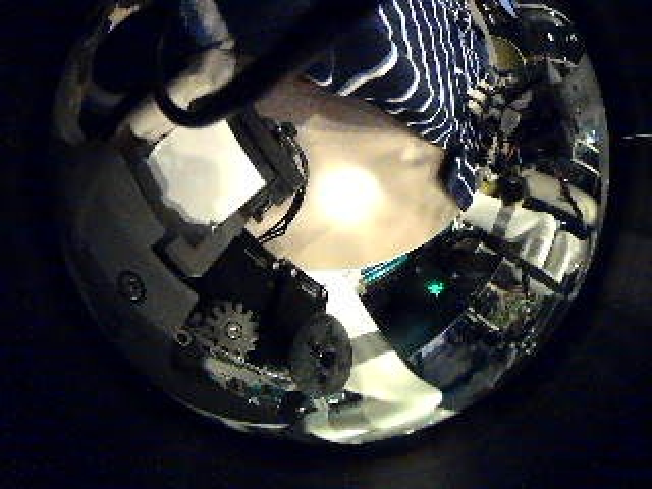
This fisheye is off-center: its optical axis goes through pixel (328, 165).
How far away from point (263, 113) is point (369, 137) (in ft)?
0.32

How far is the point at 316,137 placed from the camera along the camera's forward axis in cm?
12.8

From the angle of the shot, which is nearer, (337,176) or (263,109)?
(263,109)

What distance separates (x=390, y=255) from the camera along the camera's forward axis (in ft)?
0.64

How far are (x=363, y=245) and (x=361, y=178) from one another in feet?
0.29

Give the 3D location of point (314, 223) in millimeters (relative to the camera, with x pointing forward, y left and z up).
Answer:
(144, 13, -57)

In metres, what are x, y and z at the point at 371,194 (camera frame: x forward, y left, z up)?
(0.158, -0.046, -0.031)

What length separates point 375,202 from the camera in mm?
163

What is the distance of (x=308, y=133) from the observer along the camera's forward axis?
0.12 metres

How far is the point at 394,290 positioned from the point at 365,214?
33.0 centimetres

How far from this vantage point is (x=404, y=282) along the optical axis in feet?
1.01

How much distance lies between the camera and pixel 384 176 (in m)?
0.16

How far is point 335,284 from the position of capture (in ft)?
0.75

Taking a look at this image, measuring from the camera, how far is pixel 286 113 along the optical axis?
11.6 cm

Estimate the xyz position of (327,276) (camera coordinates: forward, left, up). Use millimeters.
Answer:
(230, 2, -192)

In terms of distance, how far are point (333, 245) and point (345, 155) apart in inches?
3.88

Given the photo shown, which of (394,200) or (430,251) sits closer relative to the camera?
(394,200)

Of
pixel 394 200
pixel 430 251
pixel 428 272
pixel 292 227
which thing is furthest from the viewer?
pixel 430 251

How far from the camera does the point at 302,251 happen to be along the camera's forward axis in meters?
0.15

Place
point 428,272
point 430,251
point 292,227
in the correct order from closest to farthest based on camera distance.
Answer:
1. point 292,227
2. point 428,272
3. point 430,251

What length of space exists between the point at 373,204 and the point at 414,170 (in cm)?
6.8

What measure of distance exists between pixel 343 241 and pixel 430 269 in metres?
0.30
